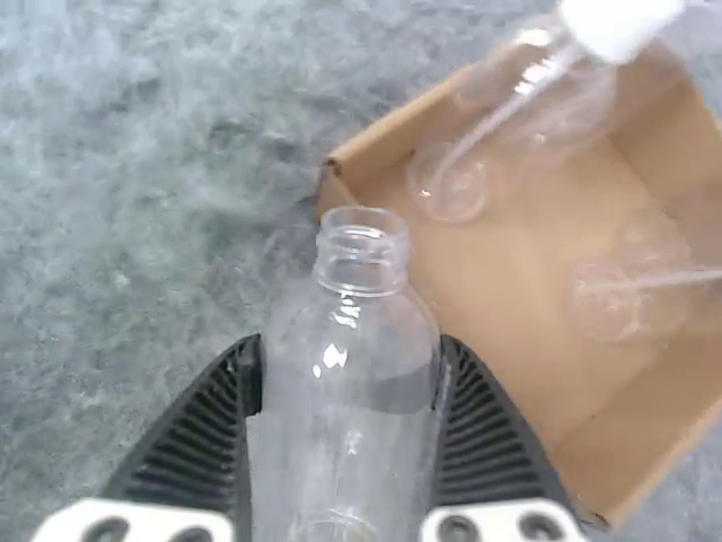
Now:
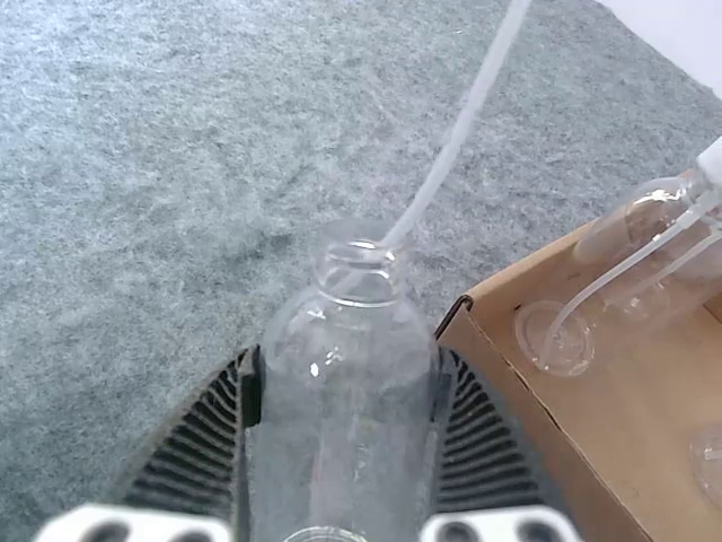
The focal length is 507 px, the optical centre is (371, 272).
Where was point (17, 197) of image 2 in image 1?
out of view
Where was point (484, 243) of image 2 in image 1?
[382, 76]
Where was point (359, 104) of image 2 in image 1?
out of view
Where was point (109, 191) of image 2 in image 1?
out of view
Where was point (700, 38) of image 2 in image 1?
out of view
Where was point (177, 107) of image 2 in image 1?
out of view
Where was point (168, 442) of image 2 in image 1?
on the gripper
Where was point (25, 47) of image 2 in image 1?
out of view
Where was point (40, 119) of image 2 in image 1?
out of view
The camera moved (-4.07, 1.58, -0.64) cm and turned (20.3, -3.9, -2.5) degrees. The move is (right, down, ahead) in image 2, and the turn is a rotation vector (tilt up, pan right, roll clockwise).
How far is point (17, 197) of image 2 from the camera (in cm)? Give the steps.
In image 1: out of view, so can't triangulate
Depth by eye ≈ 25.4 cm
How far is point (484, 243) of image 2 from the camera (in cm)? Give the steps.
In image 1: (382, 76)
Lens distortion: small
Corrected for the turn = (382, 76) rotated by (-20.3, 3.9, 2.5) degrees = (419, 266)
Disparity in x = 419 - 484 = -65 px
Pixels from centre = 419 - 371 = 48 px
Depth = (focal length × move right - pixels from centre × move ahead) / disparity = (507 × (-4.07) - 48 × (-0.64)) / (-65) = (-2063.49 - (-30.72)) / (-65) = -2032.77 / (-65) = 31.3 cm
